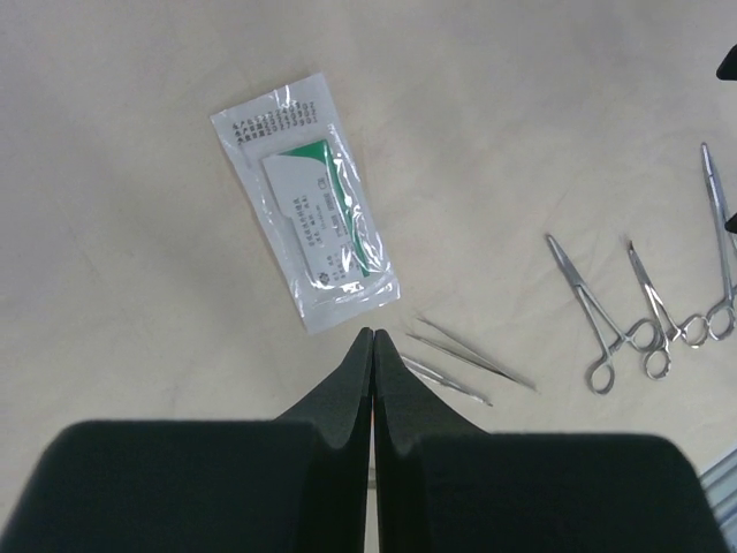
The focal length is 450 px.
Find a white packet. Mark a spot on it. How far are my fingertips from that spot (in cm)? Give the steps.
Where the fingertips would meet: at (372, 341), depth ≈ 14.9 cm
White packet: at (282, 138), depth ≈ 23.2 cm
Forward = object depth - fingertip depth = 23.2 - 14.9 = 8.3 cm
Right of the fingertips ≈ -4.7 cm
Down from the fingertips ≈ -9.3 cm
Distance = √(forward² + right² + down²) = √(8.3² + (-4.7)² + (-9.3)²) = 13.3 cm
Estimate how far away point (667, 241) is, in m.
0.321
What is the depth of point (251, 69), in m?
0.220
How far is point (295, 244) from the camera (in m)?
0.248
